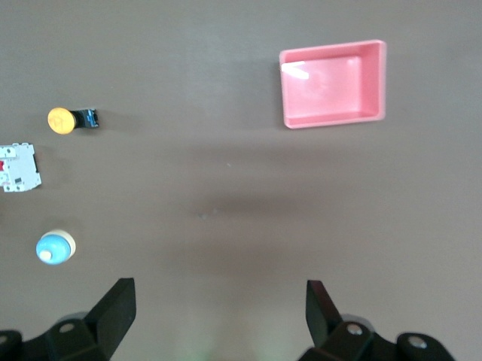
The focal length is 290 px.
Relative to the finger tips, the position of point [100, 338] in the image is lower.
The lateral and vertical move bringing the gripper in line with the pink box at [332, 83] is 16.3 cm right and 18.5 cm up.
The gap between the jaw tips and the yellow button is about 40.2 cm.
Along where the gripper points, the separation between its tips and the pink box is 34.1 cm.
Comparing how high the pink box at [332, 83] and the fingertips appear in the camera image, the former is higher.
